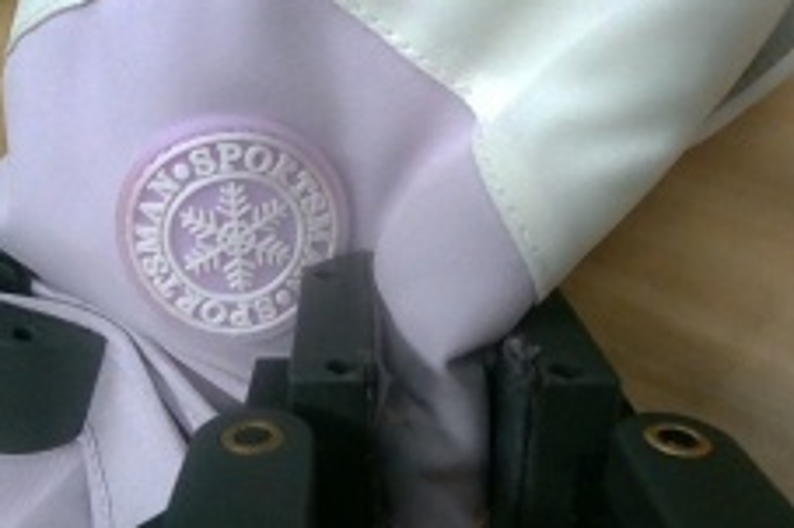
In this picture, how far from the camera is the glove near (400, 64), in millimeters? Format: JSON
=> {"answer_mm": 84}
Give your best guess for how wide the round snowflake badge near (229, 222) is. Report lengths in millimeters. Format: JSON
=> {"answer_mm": 22}
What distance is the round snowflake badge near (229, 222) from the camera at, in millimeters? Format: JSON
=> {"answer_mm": 91}
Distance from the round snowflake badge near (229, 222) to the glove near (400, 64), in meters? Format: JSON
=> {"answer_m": 0.027}
